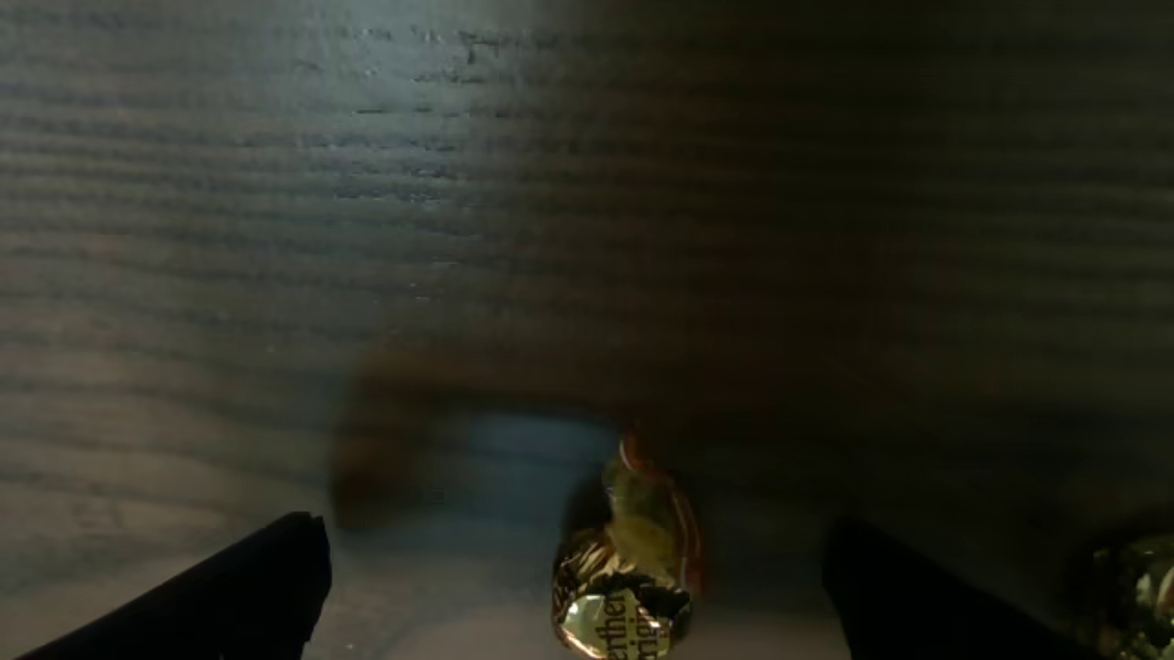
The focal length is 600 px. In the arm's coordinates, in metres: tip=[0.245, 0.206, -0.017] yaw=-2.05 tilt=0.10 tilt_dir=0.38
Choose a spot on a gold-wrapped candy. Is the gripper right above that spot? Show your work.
Gold-wrapped candy: at (626, 563)
Where the gripper would land: (585, 519)
Offset right in the picture ≈ 0.008 m
Offset up in the picture ≈ 0.005 m (measured parallel to the ground, though from here the point appears below the landing spot)
Picture right, in the arm's axes = (cos(yaw), sin(yaw)) = (cos(-2.05), sin(-2.05)) = (-0.461, -0.887)
Picture up, in the arm's axes = (-sin(yaw), cos(yaw)) = (0.887, -0.461)
Move = offset right · picture right + offset up · picture up = 0.008 · (-0.461, -0.887) + 0.005 · (0.887, -0.461) = (0.001, -0.009) m
Target = tip + move = (0.245, 0.206) + (0.001, -0.009) = (0.246, 0.197) m
Distance to move = √(0.001² + (-0.009)²) = 0.009 m
Lined up (within 0.02 m)? 0.009 < 0.02, so yes
